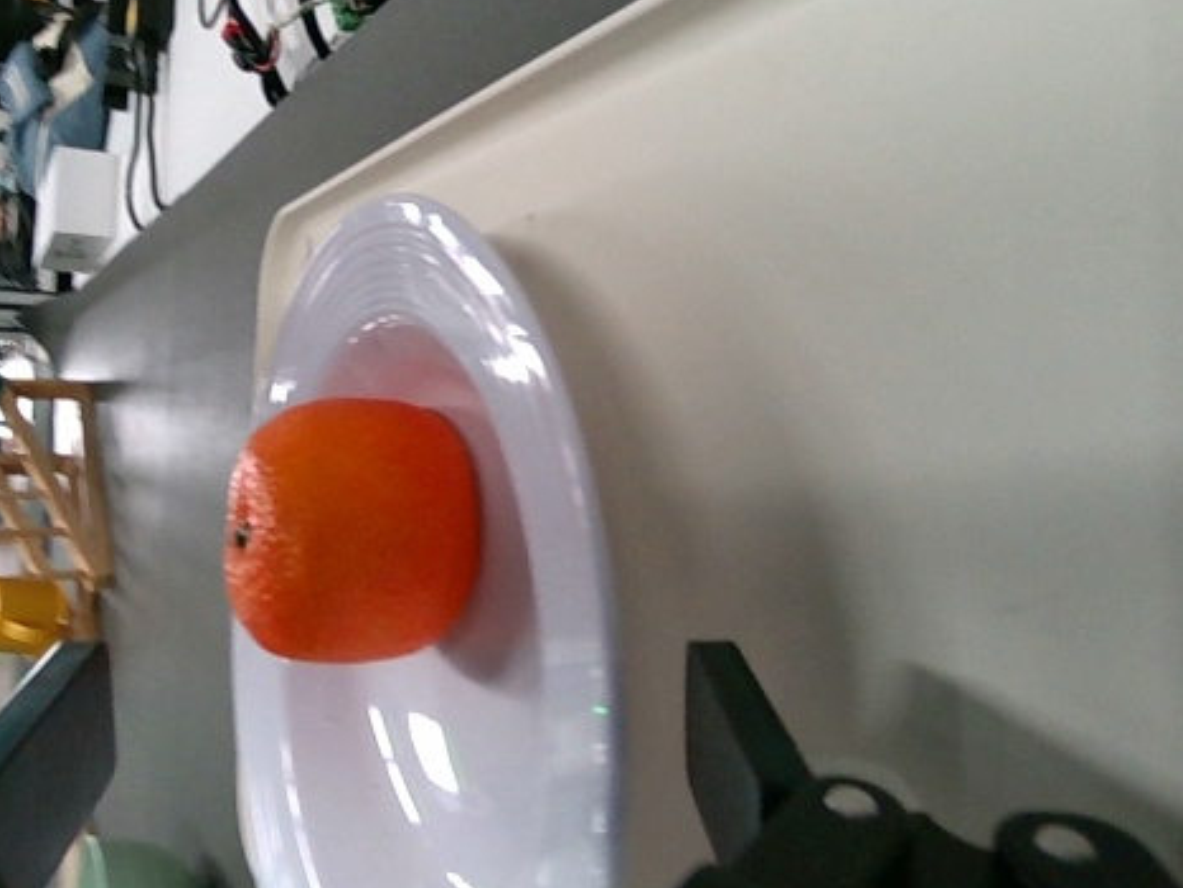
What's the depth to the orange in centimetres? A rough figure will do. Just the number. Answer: 23
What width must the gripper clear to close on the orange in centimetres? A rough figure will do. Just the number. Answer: 6
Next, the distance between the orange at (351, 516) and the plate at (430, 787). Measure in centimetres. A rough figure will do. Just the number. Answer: 9
